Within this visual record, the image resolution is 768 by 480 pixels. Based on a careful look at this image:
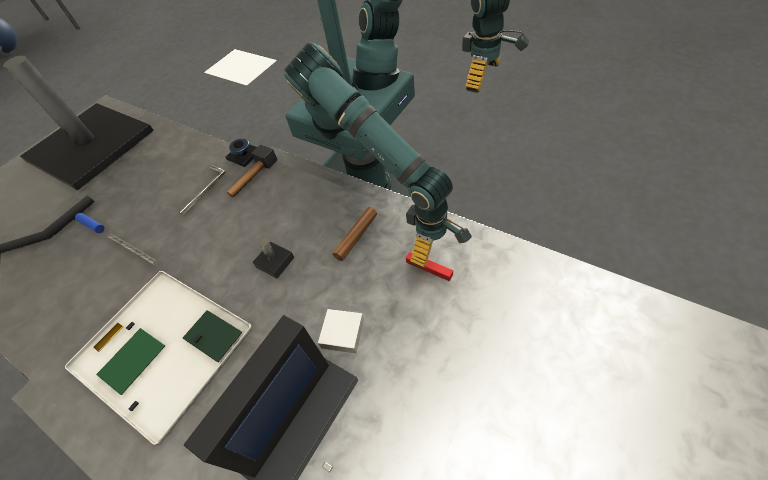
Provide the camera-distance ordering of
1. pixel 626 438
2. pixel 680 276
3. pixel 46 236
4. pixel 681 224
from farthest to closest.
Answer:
pixel 681 224 → pixel 680 276 → pixel 46 236 → pixel 626 438

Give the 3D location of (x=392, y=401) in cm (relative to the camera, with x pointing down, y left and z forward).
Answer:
(35.7, -1.9, 90.0)

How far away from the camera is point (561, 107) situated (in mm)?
2689

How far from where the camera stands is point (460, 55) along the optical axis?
10.414 ft

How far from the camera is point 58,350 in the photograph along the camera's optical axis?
1.067m

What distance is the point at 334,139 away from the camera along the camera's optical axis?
133.0 centimetres

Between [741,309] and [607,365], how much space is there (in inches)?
54.90

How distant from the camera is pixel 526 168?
240.7 cm

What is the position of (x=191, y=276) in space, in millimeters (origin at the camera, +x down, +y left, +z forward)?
(104, 548, 1160)

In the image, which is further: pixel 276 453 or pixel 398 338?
pixel 398 338

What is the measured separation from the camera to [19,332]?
43.82 inches

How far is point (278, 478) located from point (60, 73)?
445.8cm

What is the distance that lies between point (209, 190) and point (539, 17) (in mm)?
3219

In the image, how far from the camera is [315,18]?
149.32 inches

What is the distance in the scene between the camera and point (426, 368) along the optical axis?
3.066 feet

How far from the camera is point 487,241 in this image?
3.672 ft

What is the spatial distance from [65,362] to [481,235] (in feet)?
3.736

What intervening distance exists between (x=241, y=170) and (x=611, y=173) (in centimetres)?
200.7

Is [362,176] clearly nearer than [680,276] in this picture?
Yes

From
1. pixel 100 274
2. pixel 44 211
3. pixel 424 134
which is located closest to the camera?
pixel 100 274

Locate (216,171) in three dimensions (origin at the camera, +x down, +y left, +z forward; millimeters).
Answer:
(-236, 577, 1404)

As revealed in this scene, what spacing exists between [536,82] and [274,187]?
230.3cm

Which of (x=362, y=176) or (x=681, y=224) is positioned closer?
(x=362, y=176)
